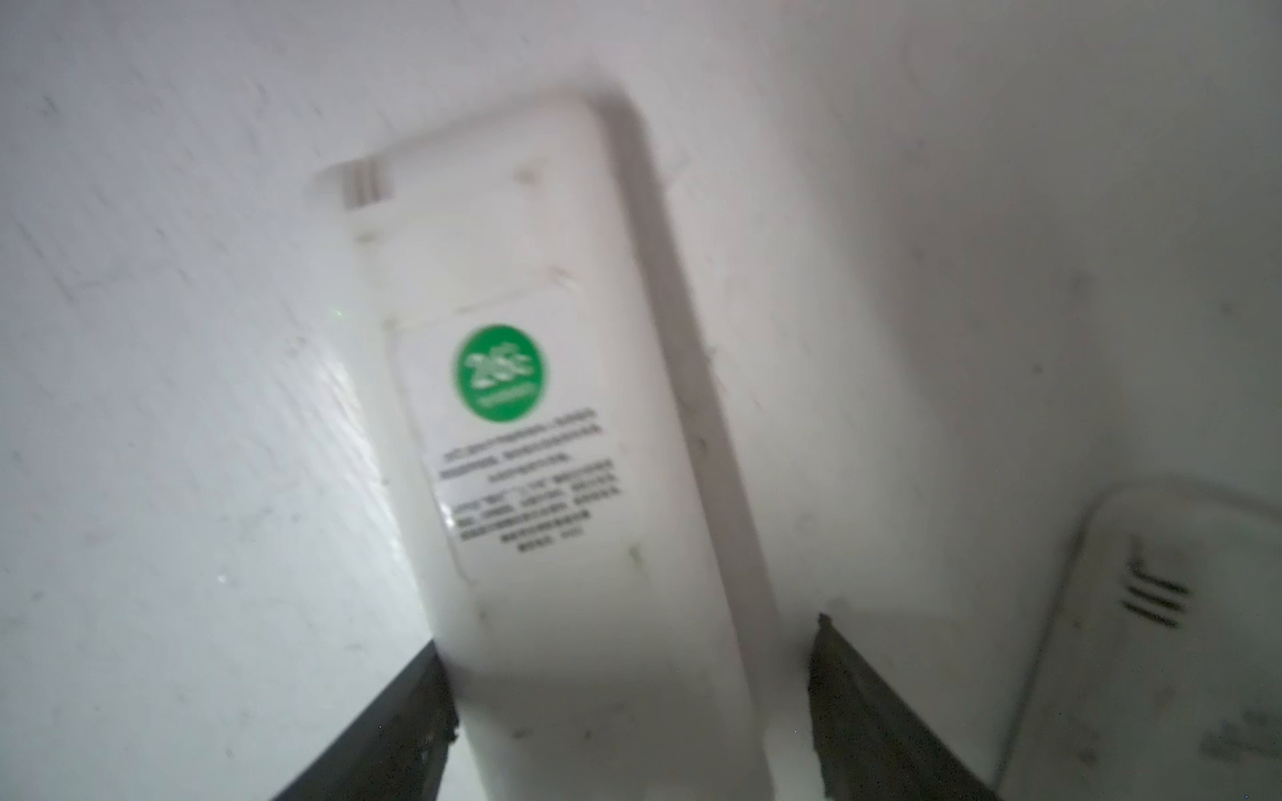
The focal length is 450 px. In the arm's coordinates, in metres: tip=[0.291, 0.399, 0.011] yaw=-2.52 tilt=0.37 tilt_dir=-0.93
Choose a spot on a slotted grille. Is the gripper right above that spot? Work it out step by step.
Slotted grille: pixel (1154, 601)
Going straight down, the gripper lands at: (634, 650)
Error right in the picture: about 0.090 m
Error up in the picture: about 0.018 m
Picture right, in the arm's axes = (cos(yaw), sin(yaw)) = (cos(-2.52), sin(-2.52)) = (-0.813, -0.582)
Picture up, in the arm's axes = (-sin(yaw), cos(yaw)) = (0.582, -0.813)
Move = error right * picture right + error up * picture up = 0.090 * (-0.813, -0.582) + 0.018 * (0.582, -0.813) = (-0.063, -0.067) m
New position = tip + move = (0.291, 0.399) + (-0.063, -0.067) = (0.228, 0.332) m
Length of the move = sqrt((-0.063)^2 + (-0.067)^2) = 0.092 m
Lined up (within 0.02 m)? 0.092 >= 0.02, so no
